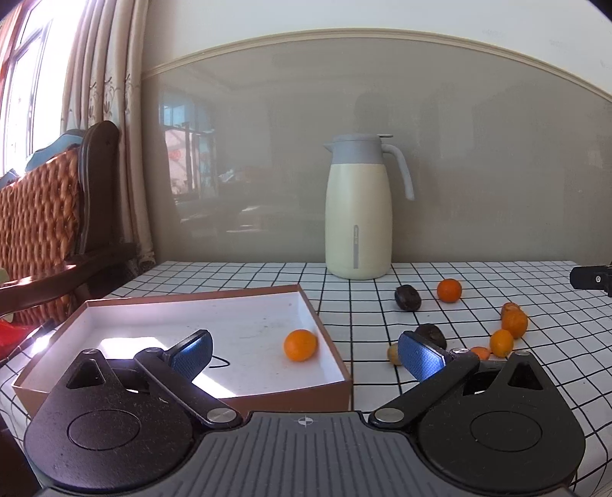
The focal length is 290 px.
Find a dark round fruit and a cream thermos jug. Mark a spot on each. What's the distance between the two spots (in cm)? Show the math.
Dark round fruit: pixel (406, 296), depth: about 39.4 cm
Cream thermos jug: pixel (358, 200), depth: about 48.9 cm
Difference across the image: about 16.6 cm
Depth difference = 48.9 - 39.4 = 9.5 cm
Straight-line distance = sqrt(difference across the image^2 + depth difference^2) = sqrt(16.6^2 + 9.5^2) = 19.1 cm
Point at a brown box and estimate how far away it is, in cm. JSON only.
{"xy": [249, 323], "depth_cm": 37.7}
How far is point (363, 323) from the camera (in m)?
0.376
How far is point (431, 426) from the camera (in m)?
0.053
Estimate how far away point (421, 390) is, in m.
0.070
